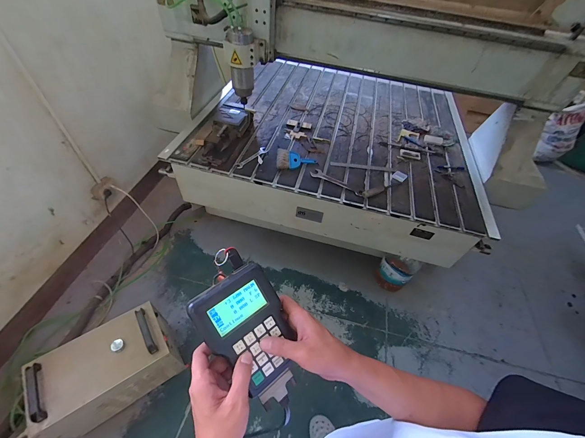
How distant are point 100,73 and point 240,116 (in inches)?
31.35

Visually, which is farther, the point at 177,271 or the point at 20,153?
the point at 177,271

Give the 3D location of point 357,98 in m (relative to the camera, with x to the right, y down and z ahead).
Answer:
(0.420, -0.786, 1.704)

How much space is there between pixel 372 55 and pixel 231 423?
1.337 metres

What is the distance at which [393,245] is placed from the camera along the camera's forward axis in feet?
4.083

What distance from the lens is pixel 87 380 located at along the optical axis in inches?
39.25

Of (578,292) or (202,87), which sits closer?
(202,87)

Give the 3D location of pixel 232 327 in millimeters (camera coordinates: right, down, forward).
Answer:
(-77, 139, 337)

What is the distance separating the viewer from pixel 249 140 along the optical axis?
52.36 inches

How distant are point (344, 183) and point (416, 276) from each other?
3.165 ft

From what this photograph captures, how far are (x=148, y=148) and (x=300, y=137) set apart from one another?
1191mm

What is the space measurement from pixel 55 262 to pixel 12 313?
27.9 cm

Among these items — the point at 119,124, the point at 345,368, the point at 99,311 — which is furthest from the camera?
the point at 119,124

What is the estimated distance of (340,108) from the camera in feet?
5.315

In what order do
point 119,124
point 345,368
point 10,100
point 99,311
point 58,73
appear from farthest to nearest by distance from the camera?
point 119,124, point 99,311, point 58,73, point 10,100, point 345,368

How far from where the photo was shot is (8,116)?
41.38 inches

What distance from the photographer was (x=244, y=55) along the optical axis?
1.063 metres

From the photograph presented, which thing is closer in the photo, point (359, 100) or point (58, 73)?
point (58, 73)

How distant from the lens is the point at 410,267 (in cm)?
156.5

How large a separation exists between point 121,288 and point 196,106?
1.129 m

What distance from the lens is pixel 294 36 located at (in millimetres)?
1177

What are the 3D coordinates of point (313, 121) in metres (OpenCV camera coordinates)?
(0.116, -0.551, 1.491)

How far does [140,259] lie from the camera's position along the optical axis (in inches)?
65.41
